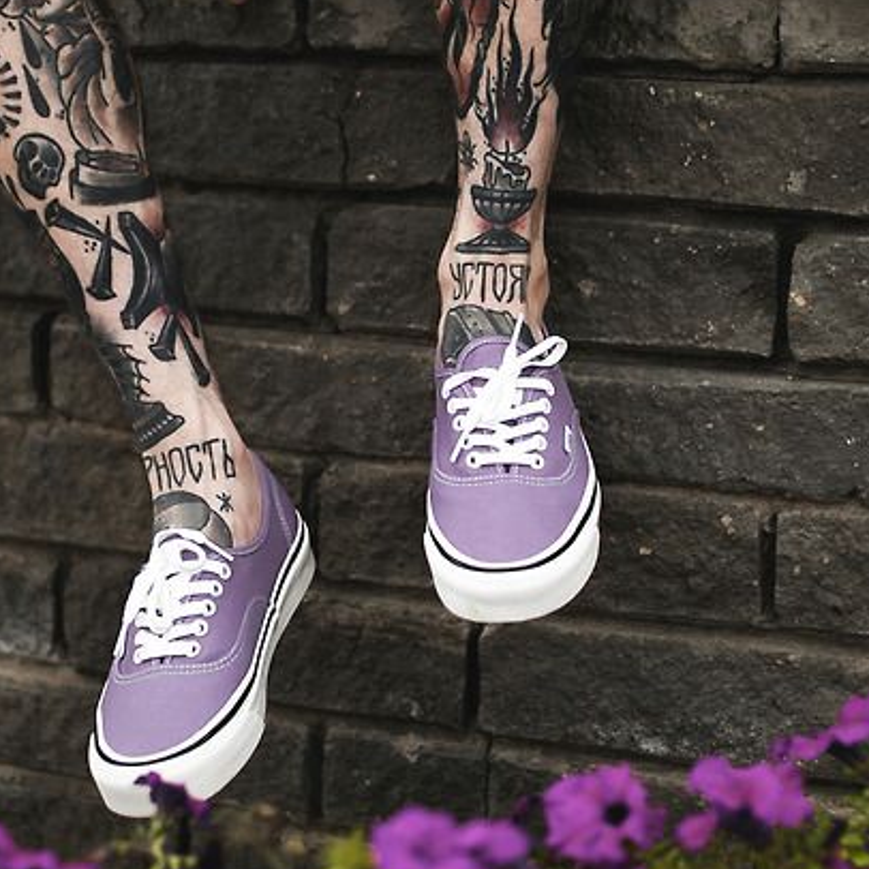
- Estimate the camera's range to the white shoelace at <504, 405>. Answer in a sentence.
- Its depth is about 120.4 centimeters.
- How far is it from the white rubber sole at <223, 735> over to the grey brick at <681, 690>? Tell me briefly.
- Best guess: 29.8 centimeters.
